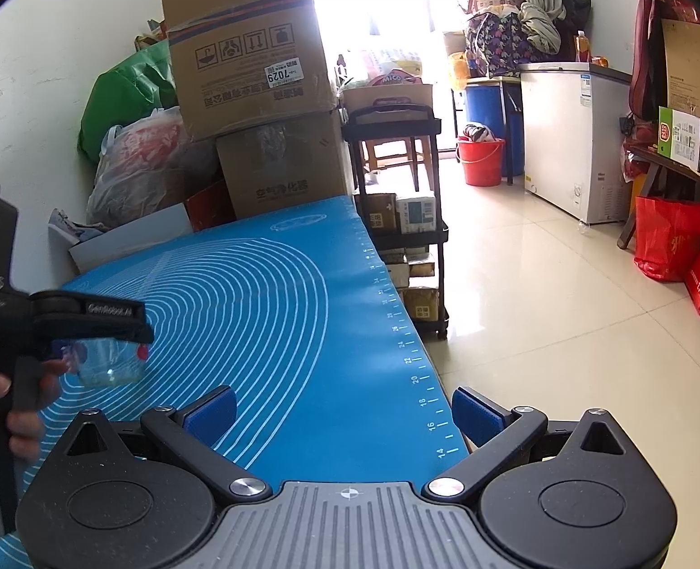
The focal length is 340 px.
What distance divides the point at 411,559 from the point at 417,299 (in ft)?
2.765

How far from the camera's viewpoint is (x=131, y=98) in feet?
1.918

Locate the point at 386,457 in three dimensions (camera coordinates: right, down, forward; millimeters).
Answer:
(20, 94, 168)

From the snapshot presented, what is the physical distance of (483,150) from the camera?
1.920 metres

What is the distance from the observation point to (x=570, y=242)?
50.29 inches

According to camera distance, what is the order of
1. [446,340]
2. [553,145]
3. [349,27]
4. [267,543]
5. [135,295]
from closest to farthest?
[267,543] → [135,295] → [446,340] → [553,145] → [349,27]

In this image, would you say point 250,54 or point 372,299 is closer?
point 372,299

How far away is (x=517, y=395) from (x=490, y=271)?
583 millimetres

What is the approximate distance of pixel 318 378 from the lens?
230 millimetres

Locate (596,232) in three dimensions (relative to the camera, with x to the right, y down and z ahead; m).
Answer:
(1.205, -0.281, 1.320)

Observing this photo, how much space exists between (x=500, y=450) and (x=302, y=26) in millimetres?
583

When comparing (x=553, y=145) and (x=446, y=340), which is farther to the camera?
(x=553, y=145)

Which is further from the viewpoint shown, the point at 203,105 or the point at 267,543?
the point at 203,105

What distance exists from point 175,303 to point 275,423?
0.243m

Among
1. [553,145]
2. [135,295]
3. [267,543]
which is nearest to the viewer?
[267,543]

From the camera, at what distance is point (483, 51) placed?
1579 millimetres

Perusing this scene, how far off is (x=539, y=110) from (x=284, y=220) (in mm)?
1754

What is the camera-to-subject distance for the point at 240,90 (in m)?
0.469

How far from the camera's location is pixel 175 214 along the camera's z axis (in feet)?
1.906

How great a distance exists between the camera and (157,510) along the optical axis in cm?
4.2

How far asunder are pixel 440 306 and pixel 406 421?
27.43 inches

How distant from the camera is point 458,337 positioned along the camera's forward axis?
3.004 ft

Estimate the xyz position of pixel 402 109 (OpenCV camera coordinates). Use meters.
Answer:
(0.105, -0.356, 0.615)
